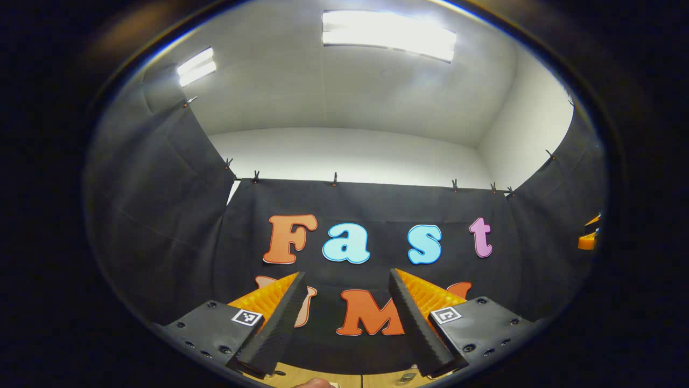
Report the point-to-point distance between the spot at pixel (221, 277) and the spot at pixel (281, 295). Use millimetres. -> 740mm
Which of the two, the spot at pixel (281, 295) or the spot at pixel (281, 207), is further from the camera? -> the spot at pixel (281, 207)
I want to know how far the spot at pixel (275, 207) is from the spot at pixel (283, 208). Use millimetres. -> 47mm
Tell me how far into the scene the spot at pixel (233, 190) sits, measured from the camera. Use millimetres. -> 872mm
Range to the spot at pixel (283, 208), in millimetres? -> 785mm
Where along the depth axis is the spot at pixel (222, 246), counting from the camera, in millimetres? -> 617mm
